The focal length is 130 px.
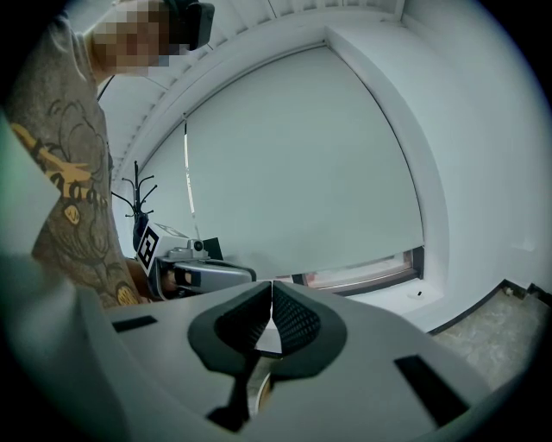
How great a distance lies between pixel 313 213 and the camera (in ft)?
2.53

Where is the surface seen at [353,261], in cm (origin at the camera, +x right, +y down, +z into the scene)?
(47.4, 24.4, 69.9)

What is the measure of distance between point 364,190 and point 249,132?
908 millimetres

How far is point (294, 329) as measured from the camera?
0.241 ft

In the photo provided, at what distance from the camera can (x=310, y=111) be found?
72.8 cm

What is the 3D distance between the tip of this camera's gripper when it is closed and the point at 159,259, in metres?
0.15

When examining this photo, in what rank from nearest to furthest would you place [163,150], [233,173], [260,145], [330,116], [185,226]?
1. [330,116]
2. [260,145]
3. [233,173]
4. [185,226]
5. [163,150]

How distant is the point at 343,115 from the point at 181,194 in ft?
5.24

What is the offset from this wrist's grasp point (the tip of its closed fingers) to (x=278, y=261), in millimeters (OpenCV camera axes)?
(33, 225, 766)

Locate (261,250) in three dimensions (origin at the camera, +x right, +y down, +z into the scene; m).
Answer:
(-0.090, 0.215, 0.912)

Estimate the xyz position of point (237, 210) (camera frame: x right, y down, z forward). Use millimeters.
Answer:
(-278, -79, 964)

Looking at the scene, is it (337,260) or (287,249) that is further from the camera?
(287,249)

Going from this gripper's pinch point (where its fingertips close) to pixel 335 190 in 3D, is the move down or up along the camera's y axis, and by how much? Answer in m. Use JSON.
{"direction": "up", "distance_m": 0.231}

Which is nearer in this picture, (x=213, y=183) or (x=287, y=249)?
(x=287, y=249)

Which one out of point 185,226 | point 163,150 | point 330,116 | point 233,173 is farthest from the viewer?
point 163,150

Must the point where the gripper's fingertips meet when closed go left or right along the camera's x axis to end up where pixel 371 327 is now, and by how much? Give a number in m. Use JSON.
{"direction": "right", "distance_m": 0.053}

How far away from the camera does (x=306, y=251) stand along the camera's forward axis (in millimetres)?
799

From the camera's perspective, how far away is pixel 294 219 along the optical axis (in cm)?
81.6

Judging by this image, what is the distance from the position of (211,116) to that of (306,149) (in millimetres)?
1061

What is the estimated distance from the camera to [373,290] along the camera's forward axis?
0.72 meters

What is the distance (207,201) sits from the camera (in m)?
1.08

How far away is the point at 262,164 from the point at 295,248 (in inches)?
24.18

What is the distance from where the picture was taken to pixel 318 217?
762 millimetres

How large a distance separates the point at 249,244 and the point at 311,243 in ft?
1.46

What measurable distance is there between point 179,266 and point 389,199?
0.93 m

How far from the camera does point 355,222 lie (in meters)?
0.69
